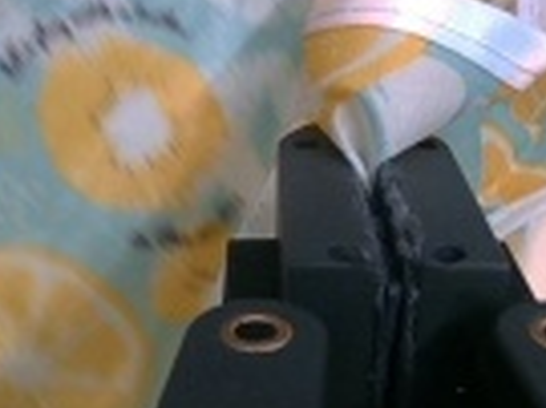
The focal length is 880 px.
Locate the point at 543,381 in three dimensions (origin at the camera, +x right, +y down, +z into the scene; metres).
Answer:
(0.020, 0.013, 0.066)

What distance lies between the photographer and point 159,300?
0.195 metres

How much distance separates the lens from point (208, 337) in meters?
0.074

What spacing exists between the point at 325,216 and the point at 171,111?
12.5cm

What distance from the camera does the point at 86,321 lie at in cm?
18.7

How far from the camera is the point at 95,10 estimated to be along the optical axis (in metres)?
0.216

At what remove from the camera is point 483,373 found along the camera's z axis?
7.5 cm

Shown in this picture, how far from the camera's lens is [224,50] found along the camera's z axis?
22.3cm

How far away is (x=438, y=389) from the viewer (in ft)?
0.273

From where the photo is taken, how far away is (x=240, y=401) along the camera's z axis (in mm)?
65

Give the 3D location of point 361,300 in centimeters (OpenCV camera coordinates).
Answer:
(0.8, 0.9, 8.3)

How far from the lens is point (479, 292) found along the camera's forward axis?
0.082 meters

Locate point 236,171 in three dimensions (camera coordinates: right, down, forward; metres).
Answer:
(-0.009, -0.008, 0.212)

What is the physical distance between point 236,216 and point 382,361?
0.418 ft
